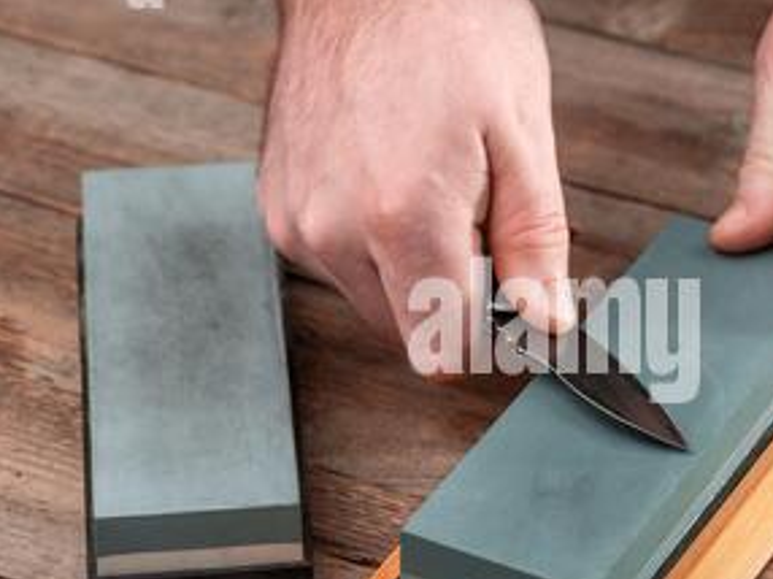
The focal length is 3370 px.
line length the knife seen at (590,374) to the sharpening stone seen at (612,485)	0.04 metres.
the knife seen at (590,374) camera distance	1.00 metres.
